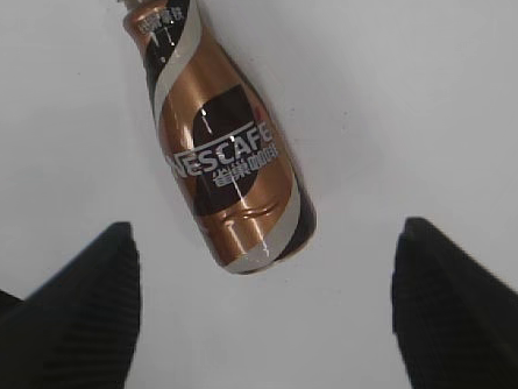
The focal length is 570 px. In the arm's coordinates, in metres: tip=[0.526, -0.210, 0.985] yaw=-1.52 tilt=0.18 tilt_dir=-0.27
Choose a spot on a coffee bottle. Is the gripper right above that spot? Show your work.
Coffee bottle: at (226, 153)
Going straight down, the gripper lands at: (238, 90)
Gap right in the image ≈ -0.006 m
Gap up in the image ≈ -0.027 m
Image right, in the arm's axes = (cos(yaw), sin(yaw)) = (cos(-1.52), sin(-1.52)) = (0.051, -0.999)
Image up, in the arm's axes = (-sin(yaw), cos(yaw)) = (0.999, 0.051)
Move = gap right × image right + gap up × image up = -0.006 × (0.051, -0.999) + (-0.027) × (0.999, 0.051) = (-0.027, 0.005) m
New position = tip + move = (0.526, -0.210) + (-0.027, 0.005) = (0.499, -0.205) m
Distance to move = √((-0.027)² + 0.005²) = 0.027 m
Lined up (within 0.02 m)? 0.027 ≥ 0.02, so no
